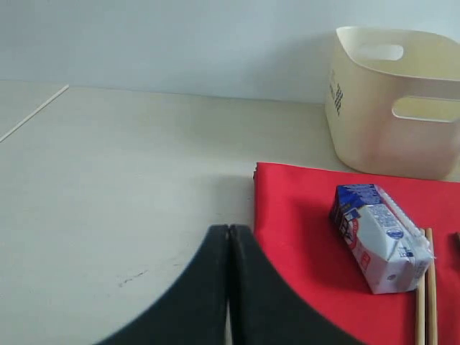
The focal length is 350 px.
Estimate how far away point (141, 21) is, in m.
0.622
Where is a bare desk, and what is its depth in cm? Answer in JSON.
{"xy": [129, 165], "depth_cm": 48.2}
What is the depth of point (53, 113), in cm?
60.1
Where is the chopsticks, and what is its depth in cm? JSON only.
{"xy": [432, 302], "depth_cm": 30.7}
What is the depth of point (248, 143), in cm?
54.7
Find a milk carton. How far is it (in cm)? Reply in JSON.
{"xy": [379, 236], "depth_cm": 31.4}
